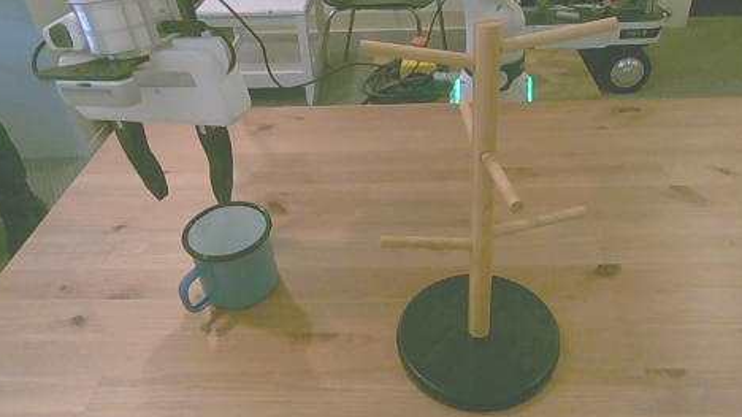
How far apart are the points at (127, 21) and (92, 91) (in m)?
0.119
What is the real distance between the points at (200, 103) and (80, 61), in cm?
13.4
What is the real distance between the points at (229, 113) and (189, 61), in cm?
5.6
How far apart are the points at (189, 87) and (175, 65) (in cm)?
2.3
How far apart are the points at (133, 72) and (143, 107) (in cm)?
3.5
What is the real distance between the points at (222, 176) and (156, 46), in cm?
14.5
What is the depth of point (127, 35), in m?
0.531
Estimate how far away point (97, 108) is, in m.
0.616
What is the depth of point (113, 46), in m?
0.534
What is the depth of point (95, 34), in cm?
53.0
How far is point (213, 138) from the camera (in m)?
0.593
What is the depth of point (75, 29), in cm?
54.2
